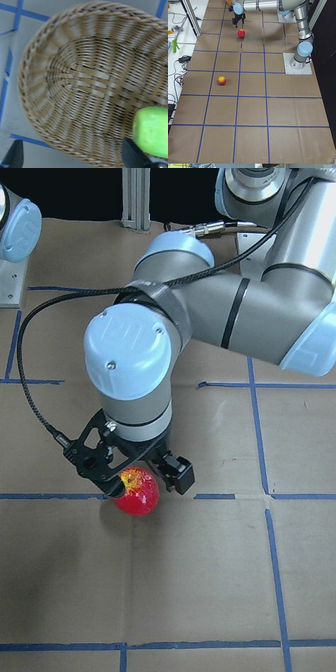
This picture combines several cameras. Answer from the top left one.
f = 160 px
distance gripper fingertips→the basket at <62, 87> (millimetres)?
149 millimetres
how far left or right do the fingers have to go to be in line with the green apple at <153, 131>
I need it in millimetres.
Right 131 millimetres
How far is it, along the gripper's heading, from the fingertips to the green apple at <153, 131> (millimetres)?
85 millimetres
